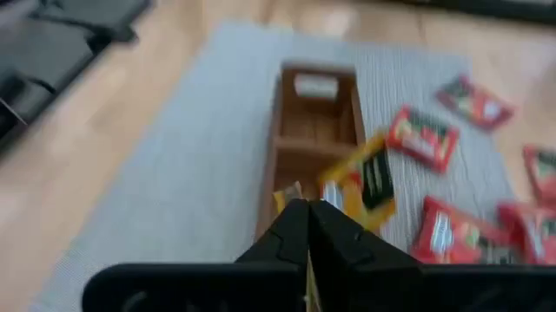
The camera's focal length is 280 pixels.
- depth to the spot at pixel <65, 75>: 325mm
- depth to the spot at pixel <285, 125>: 290mm
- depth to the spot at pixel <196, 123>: 295mm
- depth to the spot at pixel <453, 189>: 264mm
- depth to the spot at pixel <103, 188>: 239mm
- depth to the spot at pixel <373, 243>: 67mm
